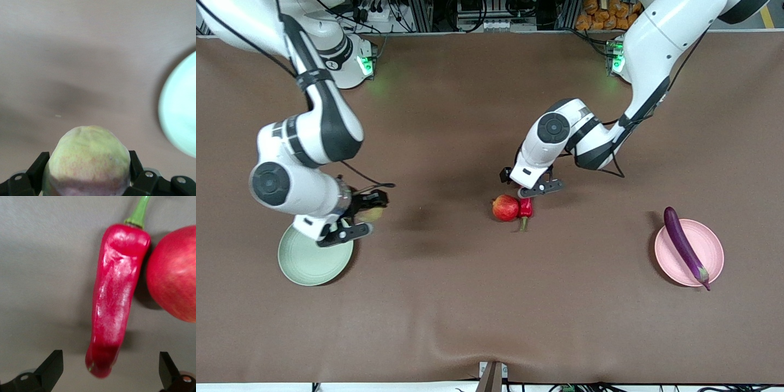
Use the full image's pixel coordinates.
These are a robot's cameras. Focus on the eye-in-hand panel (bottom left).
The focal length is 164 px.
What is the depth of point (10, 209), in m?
0.142
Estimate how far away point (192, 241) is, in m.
0.107
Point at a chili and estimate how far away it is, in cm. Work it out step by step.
Location: (113, 292)
Opposite edges: (89, 371), (135, 209)
Span in the image = sqrt((135 - 89)^2 + (371 - 209)^2) = 168 px
Actual span: about 14.3 cm
Depth = focal length * actual span / span in the image = 164 * 14.3 / 168 = 14.0 cm
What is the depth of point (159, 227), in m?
0.157
